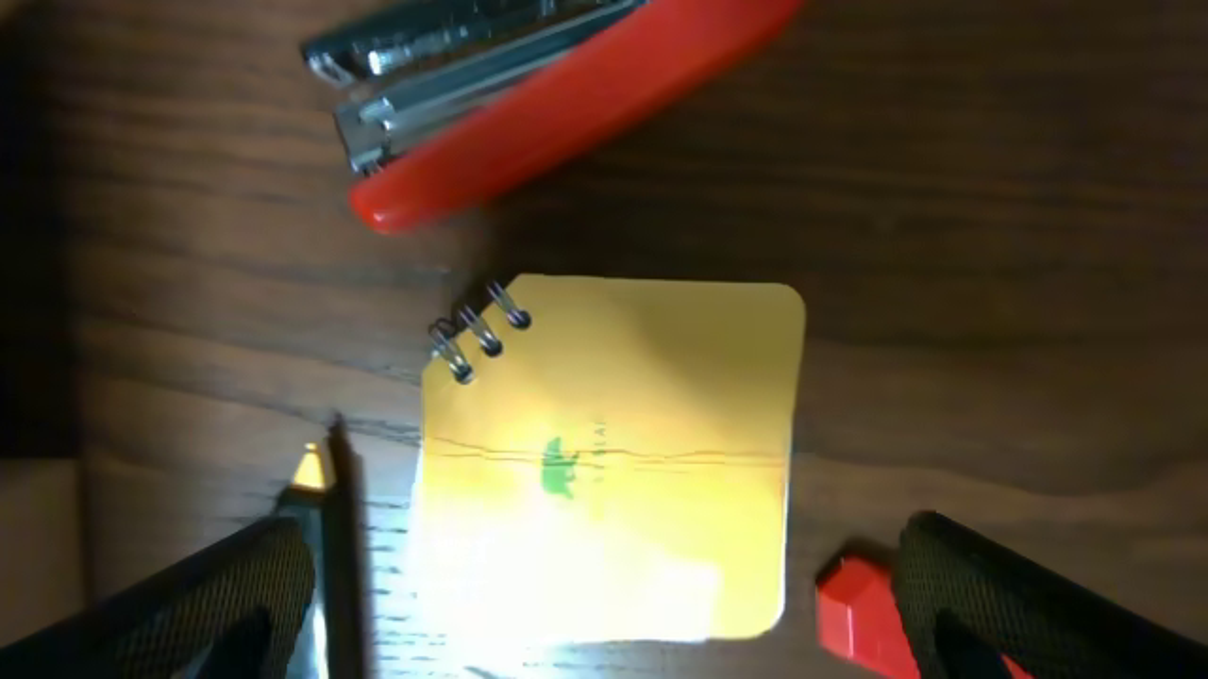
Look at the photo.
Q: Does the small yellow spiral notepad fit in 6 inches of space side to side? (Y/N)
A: Y.
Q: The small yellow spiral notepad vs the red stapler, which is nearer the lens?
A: The red stapler.
